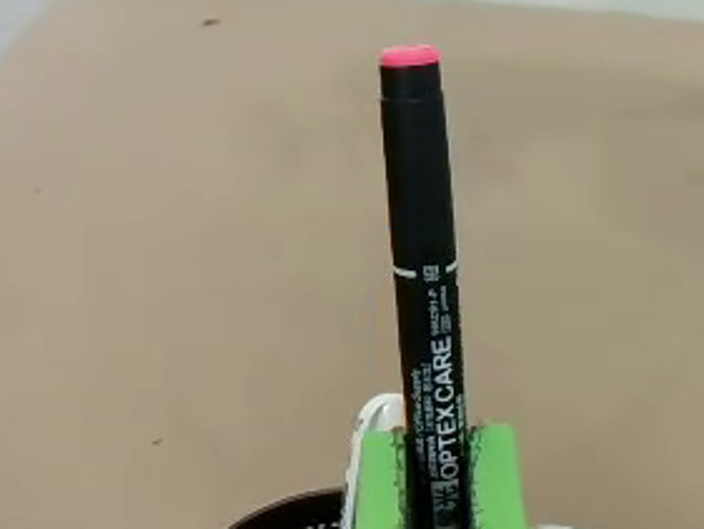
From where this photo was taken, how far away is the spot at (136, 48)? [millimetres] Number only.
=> 592
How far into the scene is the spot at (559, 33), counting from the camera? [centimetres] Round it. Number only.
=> 64
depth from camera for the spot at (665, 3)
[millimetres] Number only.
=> 1519
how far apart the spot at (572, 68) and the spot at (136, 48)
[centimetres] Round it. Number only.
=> 29
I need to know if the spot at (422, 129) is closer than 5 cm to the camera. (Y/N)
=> N
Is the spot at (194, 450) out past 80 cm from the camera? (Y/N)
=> N
